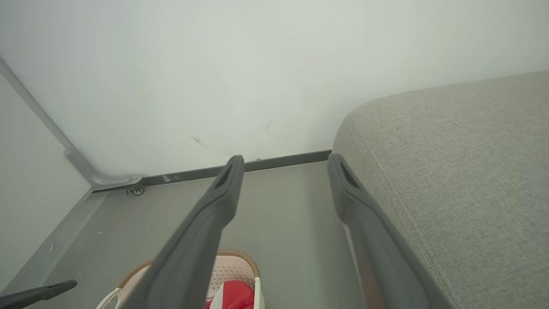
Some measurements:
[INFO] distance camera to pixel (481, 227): 19.3 cm.
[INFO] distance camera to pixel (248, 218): 70.6 cm.
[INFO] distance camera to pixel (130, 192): 89.5 cm.
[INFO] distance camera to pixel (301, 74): 63.3 cm.
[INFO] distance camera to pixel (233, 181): 9.6 cm.
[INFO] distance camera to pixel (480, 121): 27.7 cm.
